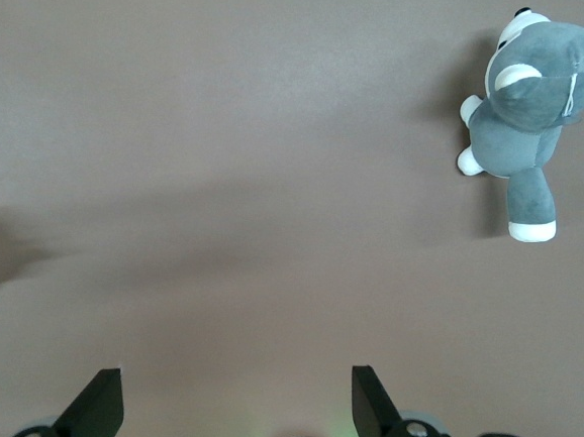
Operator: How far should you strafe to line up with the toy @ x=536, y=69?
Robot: 29.7 centimetres right
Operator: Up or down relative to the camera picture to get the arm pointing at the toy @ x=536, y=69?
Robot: up
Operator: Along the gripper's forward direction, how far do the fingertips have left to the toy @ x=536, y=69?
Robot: 26.2 centimetres
